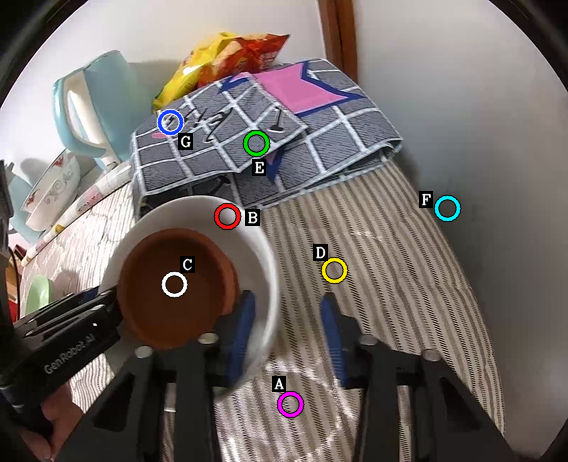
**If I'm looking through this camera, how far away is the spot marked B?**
~119 millimetres.

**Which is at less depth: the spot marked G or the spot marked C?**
The spot marked C.

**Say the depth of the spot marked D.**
~149 millimetres.

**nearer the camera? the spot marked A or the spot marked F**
The spot marked A.

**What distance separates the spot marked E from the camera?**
~180 millimetres.

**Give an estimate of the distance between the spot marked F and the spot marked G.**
~394 millimetres.

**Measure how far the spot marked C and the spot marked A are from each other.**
~103 millimetres.

